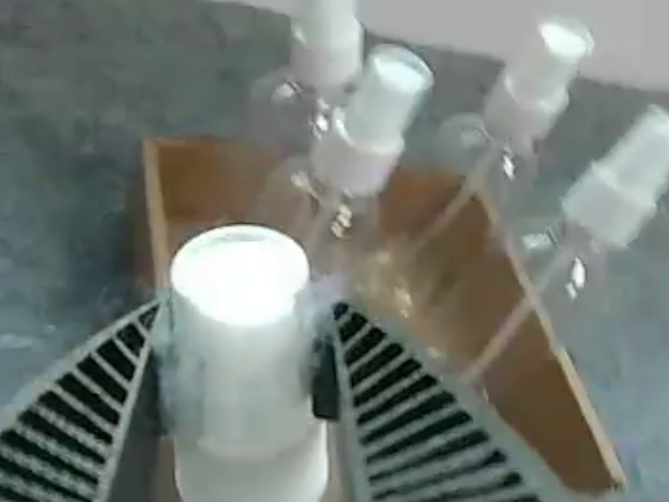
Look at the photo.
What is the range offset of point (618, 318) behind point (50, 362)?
approx. 13.9 cm
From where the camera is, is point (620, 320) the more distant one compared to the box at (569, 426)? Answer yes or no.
yes
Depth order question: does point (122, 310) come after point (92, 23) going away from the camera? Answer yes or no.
no
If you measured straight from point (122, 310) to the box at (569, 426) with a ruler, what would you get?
approx. 17.4 cm
